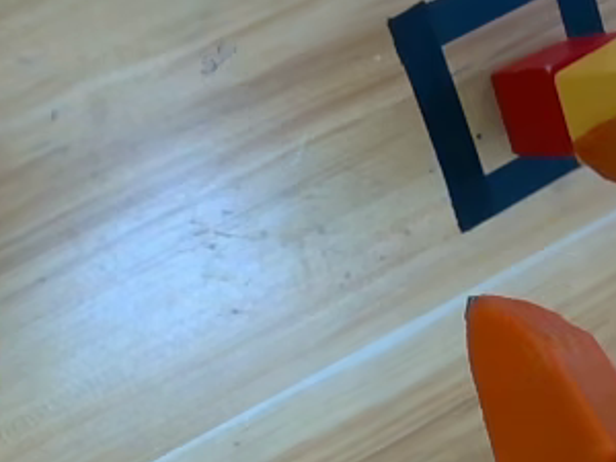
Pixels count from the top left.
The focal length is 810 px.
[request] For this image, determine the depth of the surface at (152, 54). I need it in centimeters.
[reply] 32.7cm
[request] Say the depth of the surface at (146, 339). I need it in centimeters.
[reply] 33.8cm
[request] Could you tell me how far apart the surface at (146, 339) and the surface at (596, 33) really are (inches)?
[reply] 9.2in
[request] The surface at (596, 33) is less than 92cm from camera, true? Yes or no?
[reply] yes
